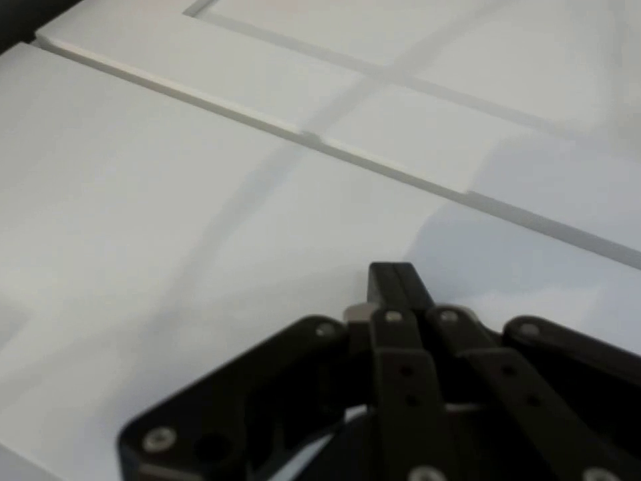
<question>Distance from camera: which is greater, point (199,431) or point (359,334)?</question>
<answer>Point (359,334) is further.</answer>
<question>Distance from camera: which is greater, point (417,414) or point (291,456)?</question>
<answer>Point (291,456) is further.</answer>
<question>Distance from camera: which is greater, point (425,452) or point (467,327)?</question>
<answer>Point (467,327) is further.</answer>
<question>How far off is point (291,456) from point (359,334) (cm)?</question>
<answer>Best guess: 3.4 centimeters.</answer>
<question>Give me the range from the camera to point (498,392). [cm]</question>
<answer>Roughly 9.2 centimeters.</answer>
